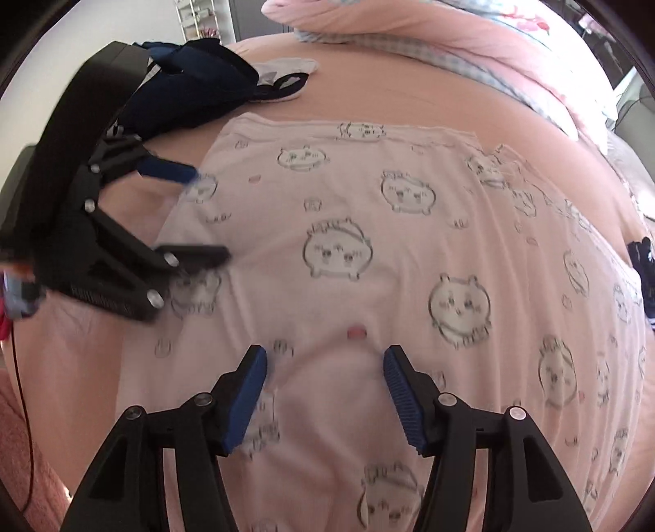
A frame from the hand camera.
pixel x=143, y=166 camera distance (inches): 5.4
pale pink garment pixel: x=389, y=245
